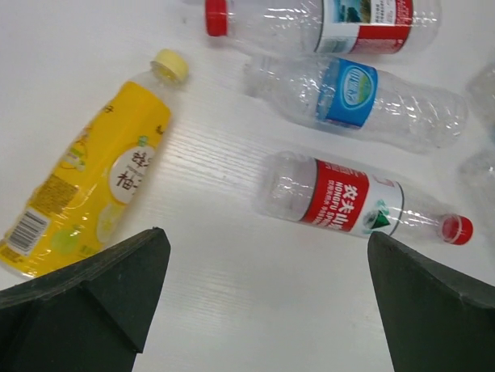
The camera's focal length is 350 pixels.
measured fingertip distance to the bottle located at (65, 226) (mm): 192
